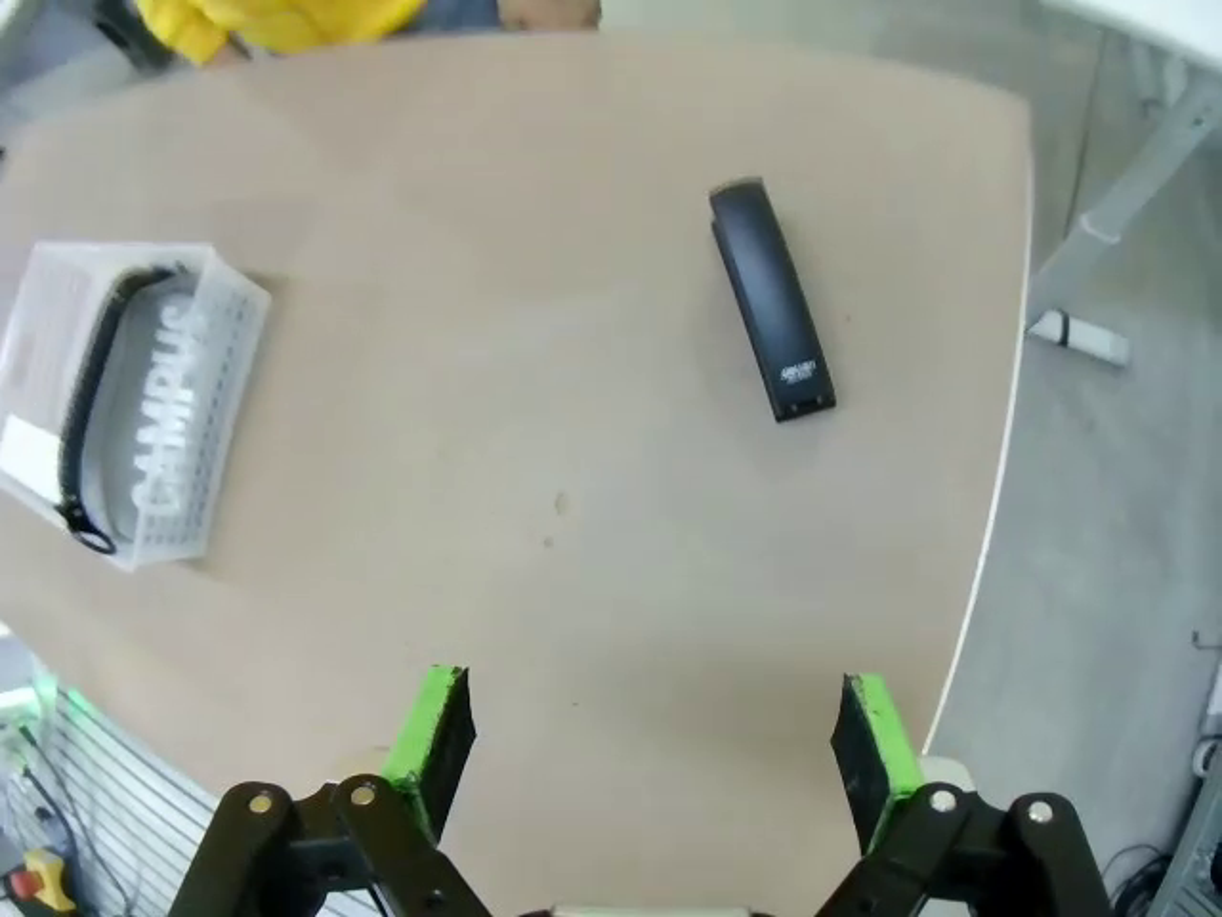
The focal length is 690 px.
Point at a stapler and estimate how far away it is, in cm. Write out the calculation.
Pixel: (772, 295)
Opposite edges: (740, 309), (800, 289)
Size in pixels = √((800 - 740)² + (309 - 289)²) = 63 px
Physical size ≈ 3.0 cm
Depth = focal length · physical size / size in pixels = 690 · 3.0 / 63 = 32.9 cm
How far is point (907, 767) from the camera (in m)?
0.103
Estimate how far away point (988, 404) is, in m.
0.323
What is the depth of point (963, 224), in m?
0.333
